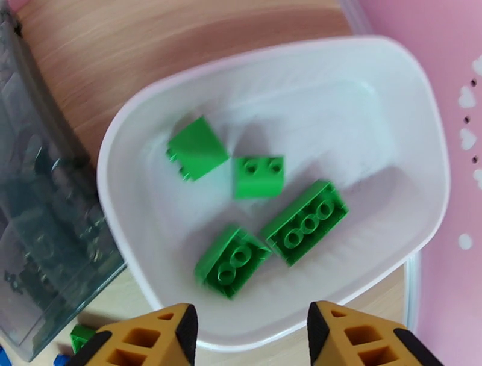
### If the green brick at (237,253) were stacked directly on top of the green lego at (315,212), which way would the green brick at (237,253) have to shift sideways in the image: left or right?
right

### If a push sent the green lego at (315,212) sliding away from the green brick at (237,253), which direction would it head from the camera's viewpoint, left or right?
right

